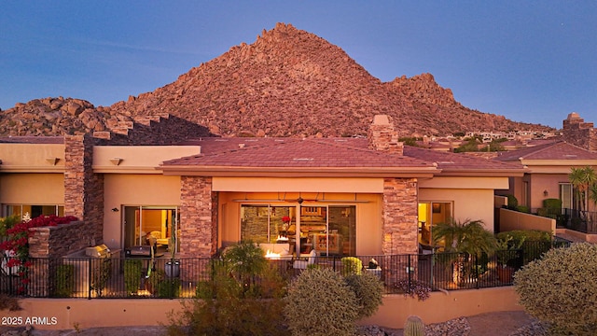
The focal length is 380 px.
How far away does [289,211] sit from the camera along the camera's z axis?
13930 mm

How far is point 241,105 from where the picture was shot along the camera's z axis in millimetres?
60875

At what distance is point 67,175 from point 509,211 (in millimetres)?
17790

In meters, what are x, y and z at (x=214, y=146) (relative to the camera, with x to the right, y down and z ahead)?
(-4.11, -1.07, 18.47)

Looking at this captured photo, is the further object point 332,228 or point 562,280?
point 332,228

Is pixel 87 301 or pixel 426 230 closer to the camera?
pixel 87 301

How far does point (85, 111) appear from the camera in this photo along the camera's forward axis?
52688 mm

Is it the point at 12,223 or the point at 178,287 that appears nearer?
the point at 178,287

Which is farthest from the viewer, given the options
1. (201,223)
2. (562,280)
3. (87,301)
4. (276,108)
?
(276,108)

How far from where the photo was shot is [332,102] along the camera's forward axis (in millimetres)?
62750

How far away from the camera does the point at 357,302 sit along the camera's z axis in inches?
322

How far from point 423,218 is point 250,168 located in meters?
7.18

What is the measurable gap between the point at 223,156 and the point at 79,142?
5030mm

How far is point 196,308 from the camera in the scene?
26.7 ft

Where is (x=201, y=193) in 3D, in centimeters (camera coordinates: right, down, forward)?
(-305, 81, 1198)

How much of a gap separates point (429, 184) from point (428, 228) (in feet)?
5.80

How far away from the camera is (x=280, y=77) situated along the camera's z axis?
234 feet

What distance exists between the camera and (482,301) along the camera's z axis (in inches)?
422

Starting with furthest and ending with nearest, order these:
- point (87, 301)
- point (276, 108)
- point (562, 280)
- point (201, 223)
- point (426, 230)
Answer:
point (276, 108) > point (426, 230) > point (201, 223) > point (87, 301) > point (562, 280)

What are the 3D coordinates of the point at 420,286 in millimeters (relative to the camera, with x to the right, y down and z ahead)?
(3396, 3292, 10586)

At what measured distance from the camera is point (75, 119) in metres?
50.1

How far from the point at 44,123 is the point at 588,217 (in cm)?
5469

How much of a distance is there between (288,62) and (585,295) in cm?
7441
